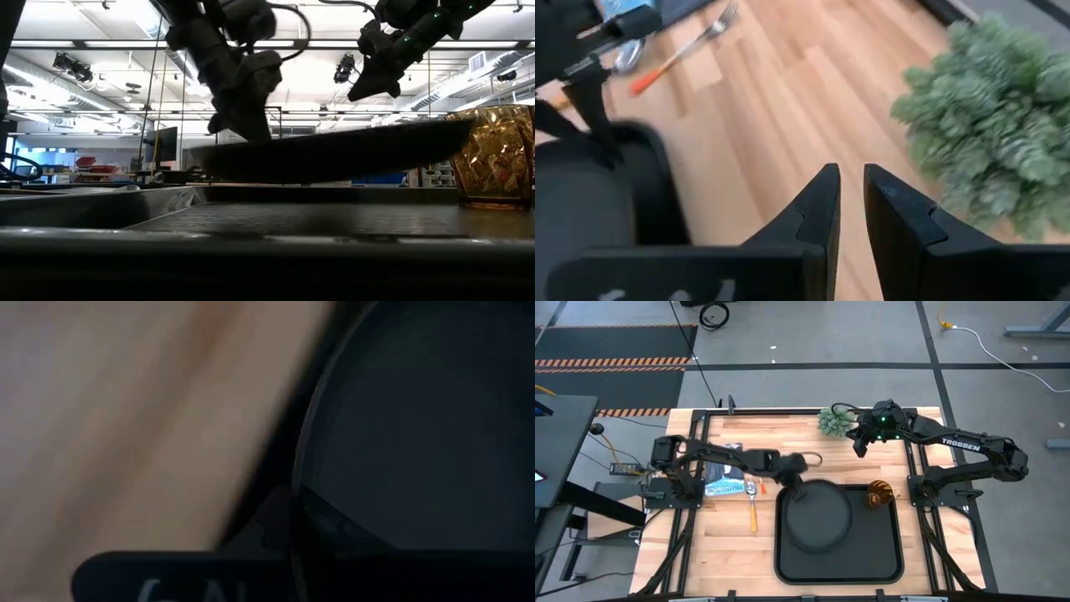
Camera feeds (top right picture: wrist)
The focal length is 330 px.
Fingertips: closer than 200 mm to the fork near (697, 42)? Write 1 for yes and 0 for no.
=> 0
